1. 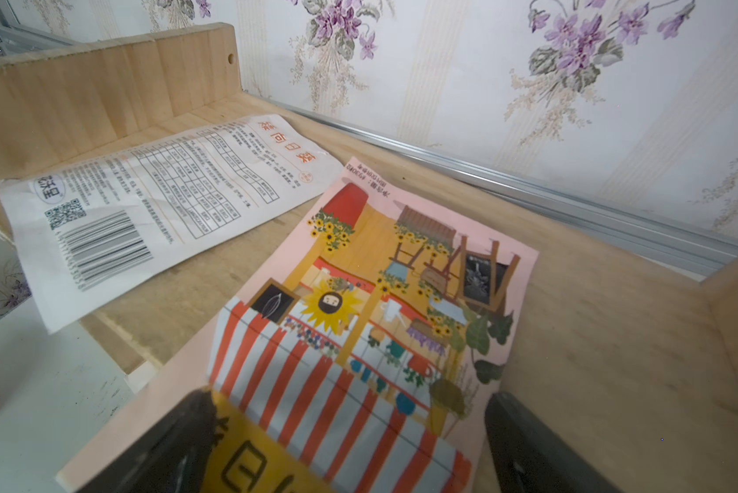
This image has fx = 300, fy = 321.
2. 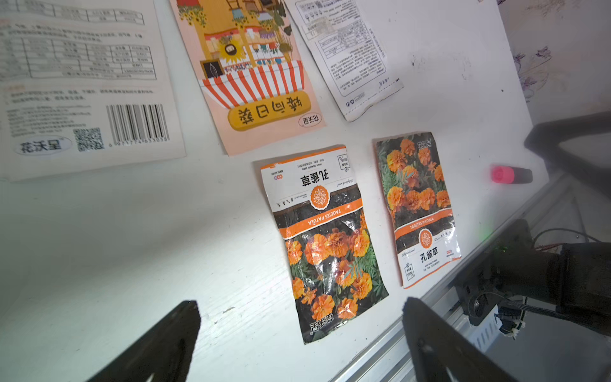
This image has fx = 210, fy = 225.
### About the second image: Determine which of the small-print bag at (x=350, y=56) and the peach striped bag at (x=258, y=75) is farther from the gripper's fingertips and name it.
The small-print bag.

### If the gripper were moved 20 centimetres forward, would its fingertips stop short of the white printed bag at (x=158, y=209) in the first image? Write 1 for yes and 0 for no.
0

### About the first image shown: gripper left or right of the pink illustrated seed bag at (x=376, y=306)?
Left.

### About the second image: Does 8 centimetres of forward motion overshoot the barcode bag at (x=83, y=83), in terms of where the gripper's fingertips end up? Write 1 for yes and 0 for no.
0

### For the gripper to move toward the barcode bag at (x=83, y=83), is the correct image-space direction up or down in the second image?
Up.

